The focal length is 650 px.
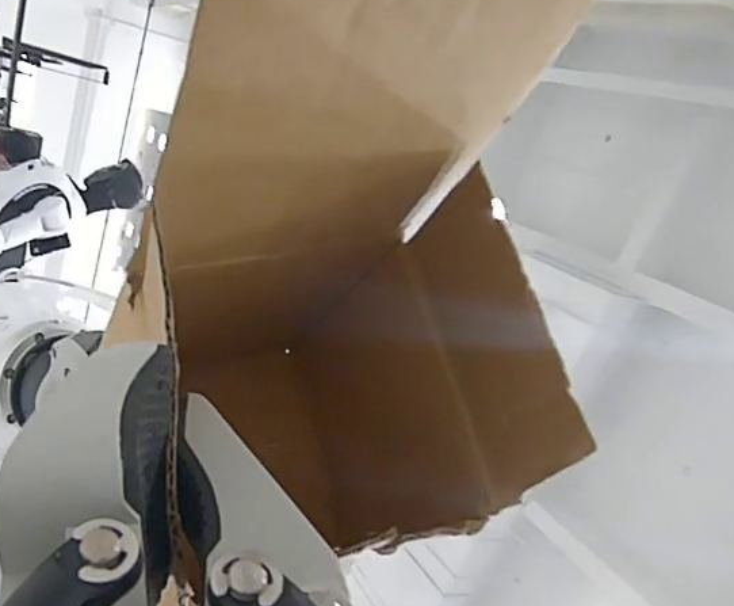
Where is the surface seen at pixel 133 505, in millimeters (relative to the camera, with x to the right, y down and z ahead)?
(-35, 31, 93)

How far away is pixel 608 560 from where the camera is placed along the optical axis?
5527 mm

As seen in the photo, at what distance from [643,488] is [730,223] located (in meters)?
1.96

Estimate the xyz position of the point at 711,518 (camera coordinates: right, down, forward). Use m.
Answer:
(2.376, 1.512, 5.061)

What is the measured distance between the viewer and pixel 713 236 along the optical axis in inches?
210.82

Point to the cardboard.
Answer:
(360, 247)

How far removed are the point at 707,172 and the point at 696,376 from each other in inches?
56.38

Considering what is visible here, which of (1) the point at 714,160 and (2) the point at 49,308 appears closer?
(2) the point at 49,308

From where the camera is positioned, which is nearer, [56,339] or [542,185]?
[56,339]

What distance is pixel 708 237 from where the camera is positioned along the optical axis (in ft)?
17.59

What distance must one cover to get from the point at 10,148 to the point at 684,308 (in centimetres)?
467.4

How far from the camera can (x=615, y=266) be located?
19.003 ft

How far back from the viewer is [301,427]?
23.7 centimetres

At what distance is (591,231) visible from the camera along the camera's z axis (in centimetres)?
599.3

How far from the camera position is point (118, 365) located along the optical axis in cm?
11.5

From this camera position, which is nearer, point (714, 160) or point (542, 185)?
point (714, 160)

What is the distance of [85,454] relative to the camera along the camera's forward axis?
0.09 m
